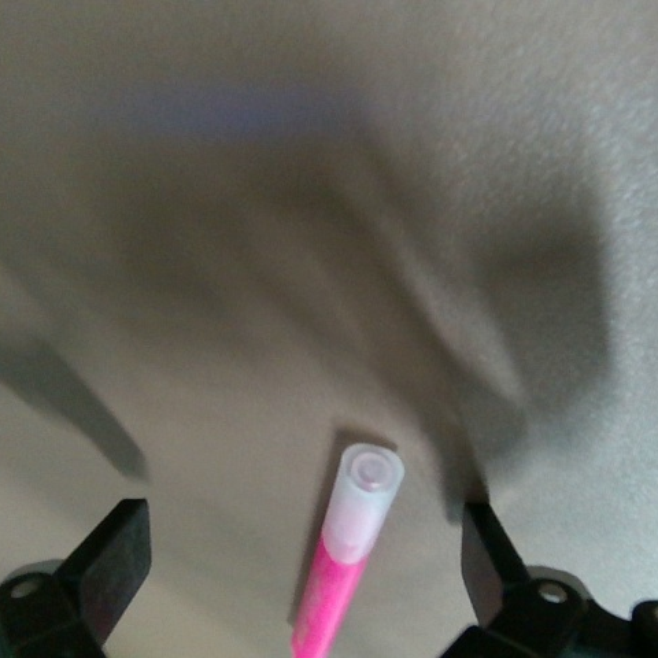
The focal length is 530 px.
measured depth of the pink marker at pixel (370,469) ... 5.0 inches
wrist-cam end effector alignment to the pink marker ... 0.7 inches right / 1.3 inches up
